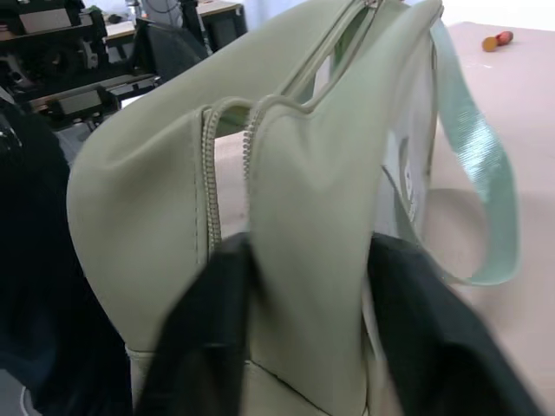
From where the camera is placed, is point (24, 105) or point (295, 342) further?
point (24, 105)

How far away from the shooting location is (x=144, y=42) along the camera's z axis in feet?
0.540

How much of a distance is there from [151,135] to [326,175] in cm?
4.9

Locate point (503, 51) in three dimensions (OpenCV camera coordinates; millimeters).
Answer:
(361, -246, 530)

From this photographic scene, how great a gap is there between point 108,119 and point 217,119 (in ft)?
0.128

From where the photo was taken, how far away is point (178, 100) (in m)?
0.099

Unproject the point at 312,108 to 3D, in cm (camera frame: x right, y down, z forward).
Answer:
(1.1, -2.9, 9.9)

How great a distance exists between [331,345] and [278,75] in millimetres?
82

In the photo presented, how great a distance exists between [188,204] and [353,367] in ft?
0.189

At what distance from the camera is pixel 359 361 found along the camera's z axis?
0.082m

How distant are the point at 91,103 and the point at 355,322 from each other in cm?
16.4

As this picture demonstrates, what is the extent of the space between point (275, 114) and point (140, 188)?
0.040m

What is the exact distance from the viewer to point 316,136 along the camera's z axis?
8.9 centimetres

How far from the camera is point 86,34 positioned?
6.17 inches

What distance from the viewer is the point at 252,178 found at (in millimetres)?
83

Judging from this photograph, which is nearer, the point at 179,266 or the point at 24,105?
the point at 179,266

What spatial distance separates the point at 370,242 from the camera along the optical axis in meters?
0.077

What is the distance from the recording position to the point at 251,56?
111 millimetres

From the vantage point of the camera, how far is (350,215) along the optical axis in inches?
2.99

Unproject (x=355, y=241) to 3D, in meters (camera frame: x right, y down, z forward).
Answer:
(0.018, 0.007, 0.074)
